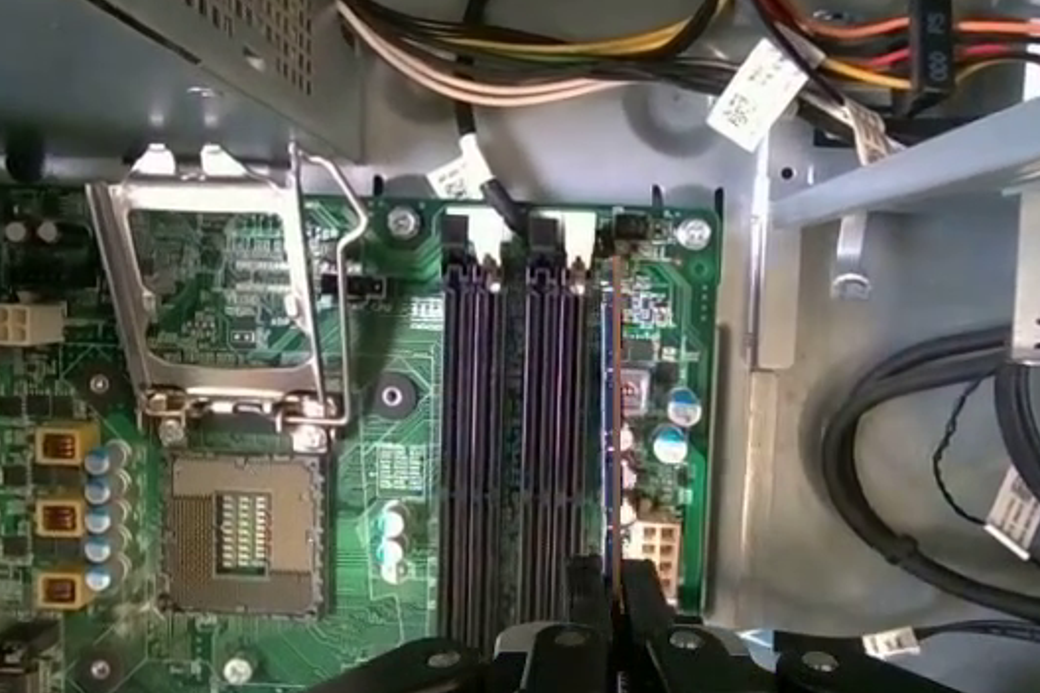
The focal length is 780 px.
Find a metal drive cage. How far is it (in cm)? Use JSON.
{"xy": [1031, 156], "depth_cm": 8.7}
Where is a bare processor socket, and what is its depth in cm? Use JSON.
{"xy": [245, 540], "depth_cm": 19.9}
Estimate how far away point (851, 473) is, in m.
0.21
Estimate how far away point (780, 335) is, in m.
0.20
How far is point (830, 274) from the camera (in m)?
0.21
